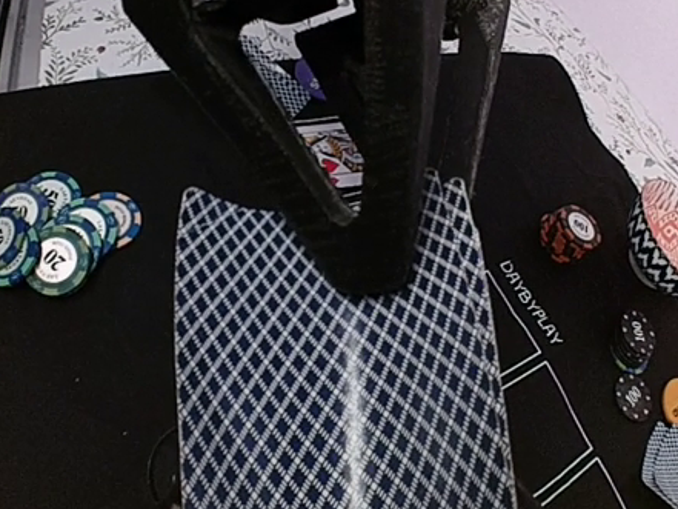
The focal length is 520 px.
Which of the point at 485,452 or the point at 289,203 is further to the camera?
the point at 289,203

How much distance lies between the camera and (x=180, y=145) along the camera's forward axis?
0.328m

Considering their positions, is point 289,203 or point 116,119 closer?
point 289,203

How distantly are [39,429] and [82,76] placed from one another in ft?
0.837

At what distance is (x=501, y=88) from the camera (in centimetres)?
47.6

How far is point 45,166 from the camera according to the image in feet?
0.936

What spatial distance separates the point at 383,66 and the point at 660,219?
46.0 cm

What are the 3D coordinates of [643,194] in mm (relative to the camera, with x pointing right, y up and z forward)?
(256, 46, 388)

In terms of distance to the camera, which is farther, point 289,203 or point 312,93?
point 312,93

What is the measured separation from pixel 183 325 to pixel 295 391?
22 millimetres

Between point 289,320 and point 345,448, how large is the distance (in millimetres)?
23

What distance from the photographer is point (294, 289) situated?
3.46 inches

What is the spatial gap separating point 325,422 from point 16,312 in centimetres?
23.4

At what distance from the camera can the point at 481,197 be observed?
1.300 ft

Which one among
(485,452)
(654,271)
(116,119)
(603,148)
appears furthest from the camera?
(603,148)

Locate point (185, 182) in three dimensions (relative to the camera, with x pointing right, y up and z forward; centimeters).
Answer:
(-9.6, 4.4, 31.6)

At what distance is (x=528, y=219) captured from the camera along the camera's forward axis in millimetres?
401

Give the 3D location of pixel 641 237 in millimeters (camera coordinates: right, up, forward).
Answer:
(244, 10, 375)

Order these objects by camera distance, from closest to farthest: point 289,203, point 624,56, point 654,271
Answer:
point 289,203, point 654,271, point 624,56

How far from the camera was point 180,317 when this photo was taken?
85mm

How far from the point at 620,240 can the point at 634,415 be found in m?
0.167

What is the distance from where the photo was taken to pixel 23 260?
0.245m

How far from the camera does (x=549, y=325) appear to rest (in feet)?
1.149
